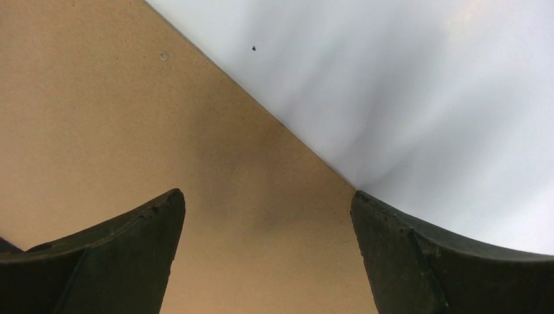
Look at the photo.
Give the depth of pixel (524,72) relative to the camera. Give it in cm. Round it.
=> 10 cm
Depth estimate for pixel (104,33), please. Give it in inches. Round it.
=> 5 in
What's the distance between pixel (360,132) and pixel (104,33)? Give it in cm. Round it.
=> 13 cm
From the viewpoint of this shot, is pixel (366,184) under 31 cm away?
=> yes
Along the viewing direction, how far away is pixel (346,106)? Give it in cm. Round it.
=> 13 cm
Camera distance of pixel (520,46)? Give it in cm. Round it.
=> 10 cm
